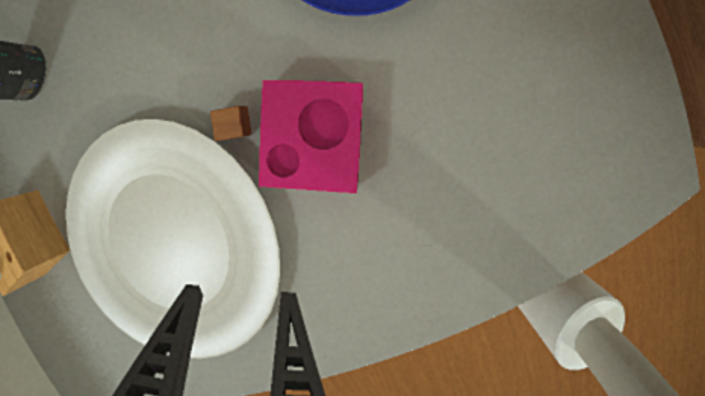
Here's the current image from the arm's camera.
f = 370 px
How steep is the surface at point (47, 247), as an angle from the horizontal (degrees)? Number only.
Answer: 90
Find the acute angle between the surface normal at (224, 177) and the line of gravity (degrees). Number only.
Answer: 16
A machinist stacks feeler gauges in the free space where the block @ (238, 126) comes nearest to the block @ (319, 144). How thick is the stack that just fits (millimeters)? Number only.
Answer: 17
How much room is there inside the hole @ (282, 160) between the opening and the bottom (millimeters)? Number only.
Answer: 9
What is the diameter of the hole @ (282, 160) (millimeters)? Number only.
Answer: 26
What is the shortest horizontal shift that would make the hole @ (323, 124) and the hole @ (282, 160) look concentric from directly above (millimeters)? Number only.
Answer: 42
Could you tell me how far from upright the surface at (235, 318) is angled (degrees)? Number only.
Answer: 74
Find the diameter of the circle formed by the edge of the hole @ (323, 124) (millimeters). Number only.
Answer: 38
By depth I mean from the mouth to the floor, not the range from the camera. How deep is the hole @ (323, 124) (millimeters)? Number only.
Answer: 11
